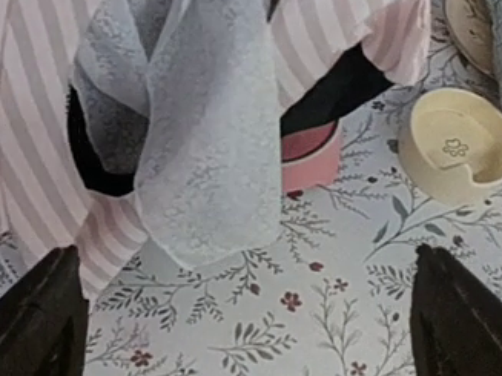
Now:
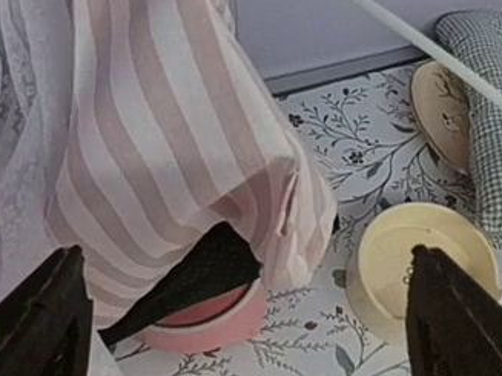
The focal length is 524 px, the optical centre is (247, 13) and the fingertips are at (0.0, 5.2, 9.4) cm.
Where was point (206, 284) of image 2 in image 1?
[321, 109]
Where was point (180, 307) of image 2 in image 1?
[296, 129]
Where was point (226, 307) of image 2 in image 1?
[314, 148]
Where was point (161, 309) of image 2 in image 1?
[290, 124]
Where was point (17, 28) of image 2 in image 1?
out of view
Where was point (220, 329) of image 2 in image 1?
[305, 168]
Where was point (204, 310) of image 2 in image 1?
[302, 144]
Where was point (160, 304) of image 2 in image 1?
[293, 118]
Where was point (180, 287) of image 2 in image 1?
[310, 103]
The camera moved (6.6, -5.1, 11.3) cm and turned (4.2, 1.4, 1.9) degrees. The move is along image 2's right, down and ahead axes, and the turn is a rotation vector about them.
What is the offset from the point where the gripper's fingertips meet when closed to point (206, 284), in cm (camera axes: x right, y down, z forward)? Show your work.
Match in image 1: (321, 109)
Lens distortion: too large to triangulate
Depth by eye ≈ 25.5 cm
Right of the camera ≈ -2.2 cm
Down from the camera ≈ 14.6 cm
Offset = (right, down, depth) − fingertips = (-2.2, 14.6, 25.5) − (0.0, 5.2, 9.4) = (-2.2, 9.4, 16.1) cm
Between the fingers? no
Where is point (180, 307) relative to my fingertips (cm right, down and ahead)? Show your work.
Match in image 1: (296, 129)
Lens distortion: too large to triangulate
Depth by eye ≈ 25.1 cm
Right of the camera ≈ -3.6 cm
Down from the camera ≈ 15.9 cm
Offset = (right, down, depth) − fingertips = (-3.6, 15.9, 25.1) − (0.0, 5.2, 9.4) = (-3.6, 10.7, 15.7) cm
Between the fingers? no
